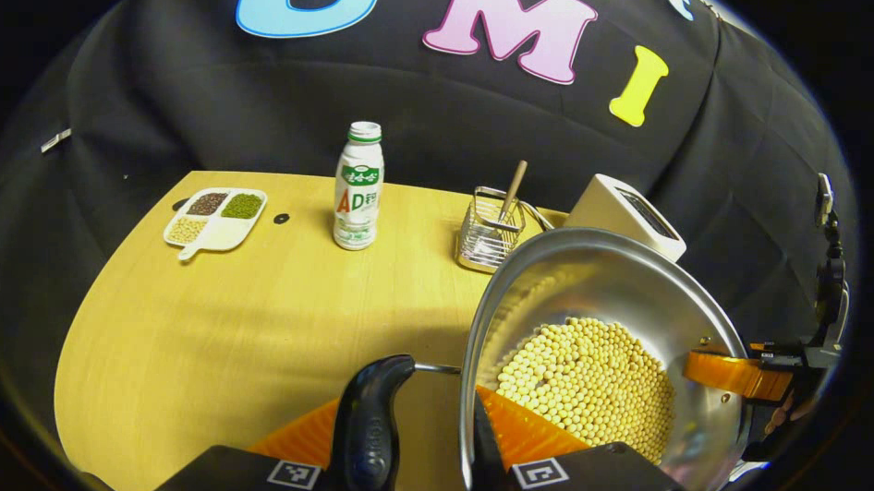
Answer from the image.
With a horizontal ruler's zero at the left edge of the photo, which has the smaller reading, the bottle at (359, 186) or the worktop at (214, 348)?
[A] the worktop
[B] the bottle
A
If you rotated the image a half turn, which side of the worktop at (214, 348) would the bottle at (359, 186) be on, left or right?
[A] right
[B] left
B
